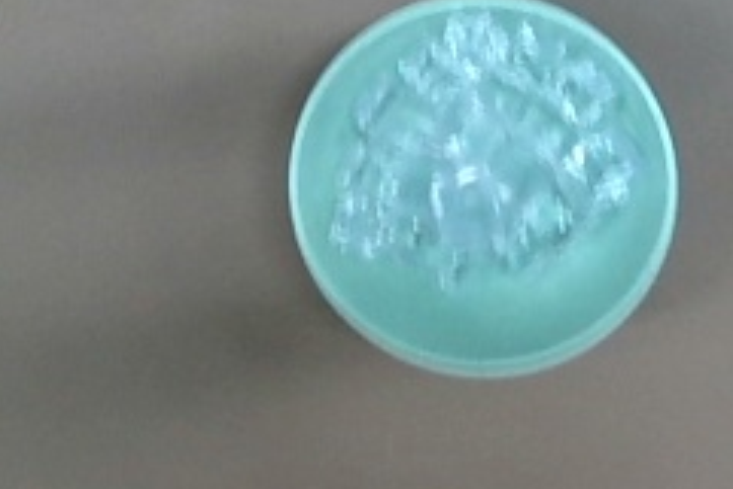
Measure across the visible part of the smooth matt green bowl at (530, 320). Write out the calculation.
Actual size ~ 13.3 cm
Edge pixels: (290, 183), (676, 183)
Size in the image = 676 - 290 = 386 px
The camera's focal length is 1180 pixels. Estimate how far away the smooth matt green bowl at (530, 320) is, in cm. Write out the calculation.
Depth = focal length * actual size / size in the image = 1180 * 13.3 / 386 = 40.7 cm
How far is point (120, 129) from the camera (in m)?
0.459
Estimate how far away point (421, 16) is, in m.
0.400
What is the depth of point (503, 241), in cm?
43.3
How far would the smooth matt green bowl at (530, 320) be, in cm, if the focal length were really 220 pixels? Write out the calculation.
Depth = focal length * actual size / size in the image = 220 * 13.3 / 386 = 7.6 cm
